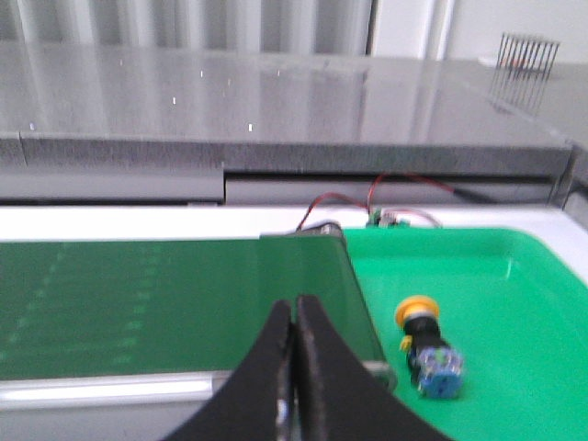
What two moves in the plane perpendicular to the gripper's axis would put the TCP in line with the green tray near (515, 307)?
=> 8.3 inches to the right / 6.7 inches down.
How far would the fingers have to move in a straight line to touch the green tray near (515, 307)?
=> Around 15.4 inches.
